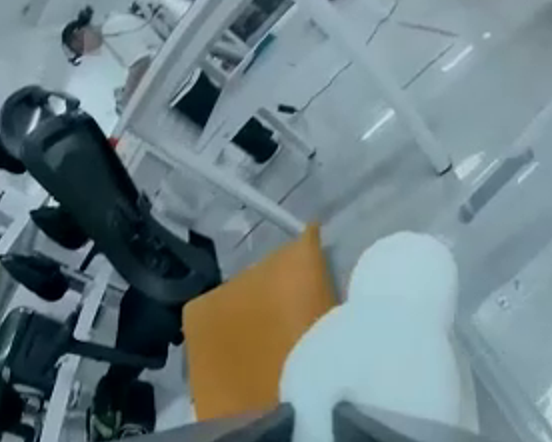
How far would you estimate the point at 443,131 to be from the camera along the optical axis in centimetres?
96.5

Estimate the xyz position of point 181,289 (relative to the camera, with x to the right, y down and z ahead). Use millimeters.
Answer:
(-282, 195, 870)

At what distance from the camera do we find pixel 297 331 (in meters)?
0.492

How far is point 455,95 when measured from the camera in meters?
1.007

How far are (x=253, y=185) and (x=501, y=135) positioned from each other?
5.168 feet

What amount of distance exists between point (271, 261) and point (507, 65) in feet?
3.602

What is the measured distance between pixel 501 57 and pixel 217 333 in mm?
1342

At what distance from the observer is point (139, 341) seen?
0.878m

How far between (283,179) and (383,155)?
72.3cm

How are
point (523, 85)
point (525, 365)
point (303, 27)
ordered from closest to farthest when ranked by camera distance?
1. point (525, 365)
2. point (303, 27)
3. point (523, 85)

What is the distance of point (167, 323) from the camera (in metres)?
0.875

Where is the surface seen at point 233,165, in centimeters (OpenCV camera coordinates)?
(-36.4, -47.4, 257.6)

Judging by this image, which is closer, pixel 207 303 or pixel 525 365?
pixel 525 365

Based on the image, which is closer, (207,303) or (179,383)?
(207,303)

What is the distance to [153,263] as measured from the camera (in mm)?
885

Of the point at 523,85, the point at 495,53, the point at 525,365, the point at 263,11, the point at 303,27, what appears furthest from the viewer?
the point at 263,11

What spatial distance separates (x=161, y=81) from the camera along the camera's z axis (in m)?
0.690

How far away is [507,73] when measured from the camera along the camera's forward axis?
848 millimetres

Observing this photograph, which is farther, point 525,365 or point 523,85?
point 523,85

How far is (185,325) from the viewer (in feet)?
2.648

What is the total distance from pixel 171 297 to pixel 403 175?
85.9 centimetres

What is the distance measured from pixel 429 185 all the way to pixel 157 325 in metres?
0.956

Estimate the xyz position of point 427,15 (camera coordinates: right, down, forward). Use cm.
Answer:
(85.2, -126.1, 151.9)
